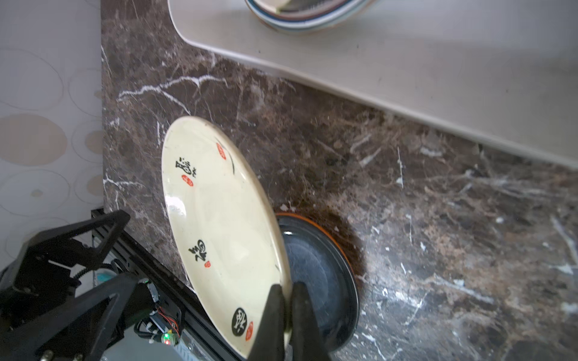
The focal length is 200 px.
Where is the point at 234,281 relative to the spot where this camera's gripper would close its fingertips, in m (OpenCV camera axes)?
(-0.041, 0.024, 0.063)

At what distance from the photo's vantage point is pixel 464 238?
0.553 ft

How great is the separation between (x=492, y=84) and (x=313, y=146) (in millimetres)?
146

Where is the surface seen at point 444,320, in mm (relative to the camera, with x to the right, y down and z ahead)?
(140, 119, 182)

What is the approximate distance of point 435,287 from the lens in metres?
0.183

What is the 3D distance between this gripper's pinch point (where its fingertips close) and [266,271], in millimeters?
32

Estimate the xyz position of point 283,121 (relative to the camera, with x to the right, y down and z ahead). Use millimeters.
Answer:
(-6, -63, 236)

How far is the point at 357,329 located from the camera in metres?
0.223

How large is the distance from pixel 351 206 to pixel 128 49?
1.554ft

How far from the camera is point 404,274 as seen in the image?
194 mm

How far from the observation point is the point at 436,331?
186mm

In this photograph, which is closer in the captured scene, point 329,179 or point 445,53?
point 445,53

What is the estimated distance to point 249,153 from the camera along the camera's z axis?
266 millimetres

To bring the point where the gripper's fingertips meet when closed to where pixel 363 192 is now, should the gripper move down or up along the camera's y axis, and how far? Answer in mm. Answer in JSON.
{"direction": "up", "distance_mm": 37}

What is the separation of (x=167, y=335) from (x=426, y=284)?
453 mm

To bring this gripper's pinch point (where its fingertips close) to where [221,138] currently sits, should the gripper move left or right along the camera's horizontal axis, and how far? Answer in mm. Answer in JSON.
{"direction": "left", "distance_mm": 33}

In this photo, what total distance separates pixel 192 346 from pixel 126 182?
342 millimetres

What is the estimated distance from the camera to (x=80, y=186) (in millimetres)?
519

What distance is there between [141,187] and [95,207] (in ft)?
0.920

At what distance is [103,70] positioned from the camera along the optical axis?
43.2cm

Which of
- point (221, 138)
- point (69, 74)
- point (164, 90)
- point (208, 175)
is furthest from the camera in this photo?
point (69, 74)

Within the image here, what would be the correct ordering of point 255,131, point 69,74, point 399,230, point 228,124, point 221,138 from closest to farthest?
point 221,138, point 399,230, point 255,131, point 228,124, point 69,74

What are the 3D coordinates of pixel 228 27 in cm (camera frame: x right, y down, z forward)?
(-7.3, -17.1, 24.4)

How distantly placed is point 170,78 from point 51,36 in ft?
1.063

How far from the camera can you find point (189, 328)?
1.263ft

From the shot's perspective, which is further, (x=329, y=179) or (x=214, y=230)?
(x=329, y=179)

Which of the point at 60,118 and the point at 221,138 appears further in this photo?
the point at 60,118
